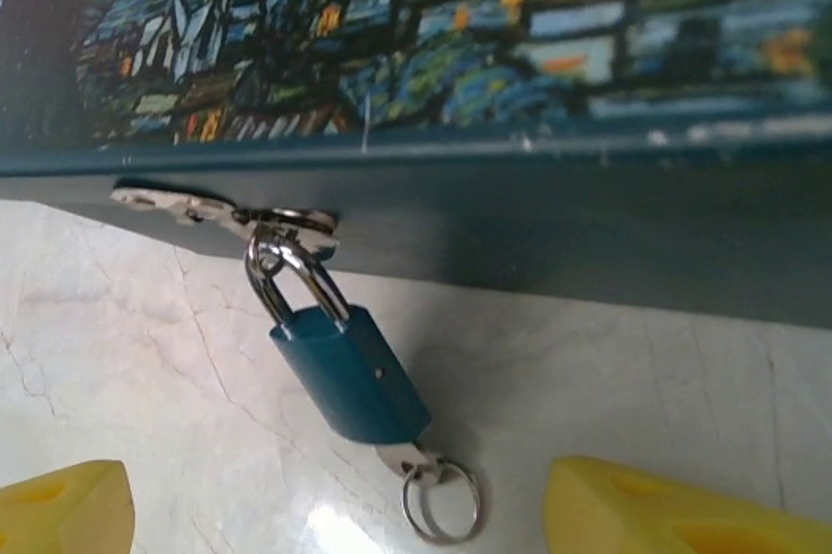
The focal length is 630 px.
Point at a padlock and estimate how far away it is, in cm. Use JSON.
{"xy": [331, 342], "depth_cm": 9.6}
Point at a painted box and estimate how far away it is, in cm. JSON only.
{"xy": [558, 83], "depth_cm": 4.3}
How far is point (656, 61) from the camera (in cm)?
3.9
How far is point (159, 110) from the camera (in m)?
0.076
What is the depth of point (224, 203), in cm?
8.4
